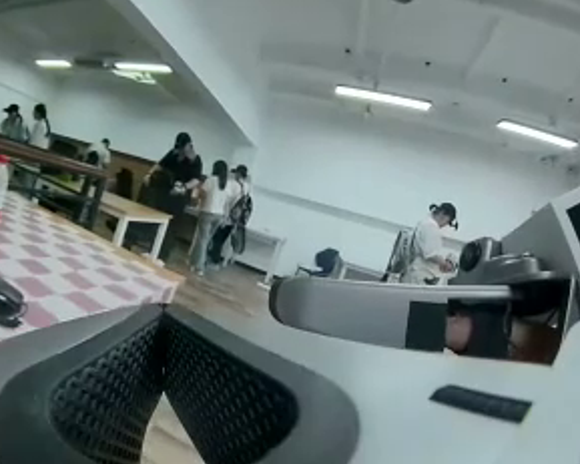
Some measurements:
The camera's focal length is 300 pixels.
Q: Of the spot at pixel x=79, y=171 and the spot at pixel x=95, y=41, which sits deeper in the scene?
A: spot at pixel x=95, y=41
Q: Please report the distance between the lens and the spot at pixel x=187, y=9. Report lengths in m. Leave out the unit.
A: 2.05
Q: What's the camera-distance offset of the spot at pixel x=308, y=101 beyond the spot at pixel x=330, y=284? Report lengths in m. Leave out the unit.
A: 4.90
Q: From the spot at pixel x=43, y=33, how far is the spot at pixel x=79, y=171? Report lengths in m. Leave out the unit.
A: 4.61
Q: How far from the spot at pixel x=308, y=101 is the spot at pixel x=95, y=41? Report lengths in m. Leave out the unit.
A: 3.92
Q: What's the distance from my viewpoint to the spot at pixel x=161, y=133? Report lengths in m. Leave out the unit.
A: 4.93
